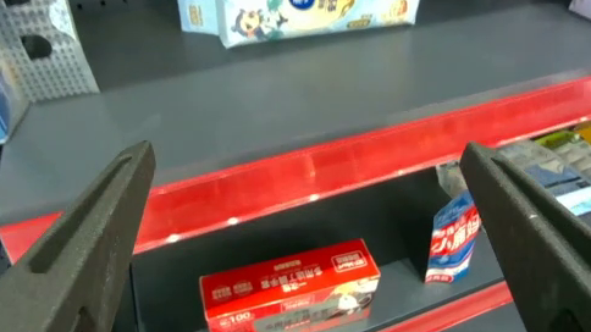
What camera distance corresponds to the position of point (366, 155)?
29.9 cm

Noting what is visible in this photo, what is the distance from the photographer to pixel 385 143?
0.991 feet

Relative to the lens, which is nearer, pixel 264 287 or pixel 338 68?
pixel 338 68

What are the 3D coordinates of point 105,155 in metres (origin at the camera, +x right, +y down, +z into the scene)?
(-0.133, -0.007, 0.273)

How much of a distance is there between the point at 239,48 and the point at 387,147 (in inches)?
7.29

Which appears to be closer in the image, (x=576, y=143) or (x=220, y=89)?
(x=220, y=89)

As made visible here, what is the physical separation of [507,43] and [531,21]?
7.4 cm

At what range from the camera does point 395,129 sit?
0.303 meters

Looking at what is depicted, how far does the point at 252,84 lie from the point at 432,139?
0.509ft

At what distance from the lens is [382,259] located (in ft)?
2.319

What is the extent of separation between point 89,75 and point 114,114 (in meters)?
0.043

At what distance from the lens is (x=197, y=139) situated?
283 mm

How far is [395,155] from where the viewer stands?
309 millimetres

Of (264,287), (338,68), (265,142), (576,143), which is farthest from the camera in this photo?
(576,143)

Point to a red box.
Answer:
(287, 299)

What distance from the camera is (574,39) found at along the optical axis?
41.0cm

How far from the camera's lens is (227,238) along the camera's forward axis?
730 mm

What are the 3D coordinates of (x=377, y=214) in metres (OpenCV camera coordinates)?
(0.158, 0.094, 0.777)
